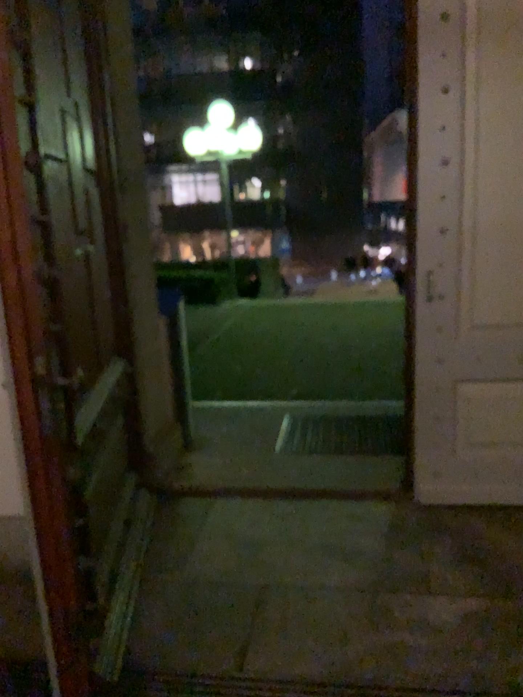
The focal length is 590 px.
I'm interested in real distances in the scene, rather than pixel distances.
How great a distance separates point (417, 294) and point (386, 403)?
181cm

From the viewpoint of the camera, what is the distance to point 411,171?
274cm

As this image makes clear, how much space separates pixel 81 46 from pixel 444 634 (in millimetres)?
2677

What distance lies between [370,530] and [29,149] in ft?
7.03

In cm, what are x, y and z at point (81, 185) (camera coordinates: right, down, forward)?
(-62, -54, 205)

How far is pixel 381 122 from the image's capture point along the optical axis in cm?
281

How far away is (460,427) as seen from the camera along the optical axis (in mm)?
2939

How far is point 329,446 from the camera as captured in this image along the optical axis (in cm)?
374

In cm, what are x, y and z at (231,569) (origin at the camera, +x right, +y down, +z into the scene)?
(-12, 98, 254)

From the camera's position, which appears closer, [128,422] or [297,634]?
[297,634]

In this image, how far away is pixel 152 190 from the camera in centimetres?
352

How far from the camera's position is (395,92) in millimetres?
2740

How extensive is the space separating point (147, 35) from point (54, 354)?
2.30m

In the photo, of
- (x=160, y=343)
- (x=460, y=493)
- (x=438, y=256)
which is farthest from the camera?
(x=160, y=343)

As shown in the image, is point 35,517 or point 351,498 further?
point 351,498

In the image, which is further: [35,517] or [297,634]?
[297,634]

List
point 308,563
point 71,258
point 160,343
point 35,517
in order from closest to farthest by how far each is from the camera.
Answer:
point 35,517 → point 71,258 → point 308,563 → point 160,343

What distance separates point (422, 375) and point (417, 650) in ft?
4.16

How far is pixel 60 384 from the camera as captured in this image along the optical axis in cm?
172

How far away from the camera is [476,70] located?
8.46 feet

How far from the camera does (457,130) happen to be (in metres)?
2.63

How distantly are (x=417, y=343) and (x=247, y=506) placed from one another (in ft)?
3.93

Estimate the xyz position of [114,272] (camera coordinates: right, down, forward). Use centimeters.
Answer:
(-70, -33, 282)
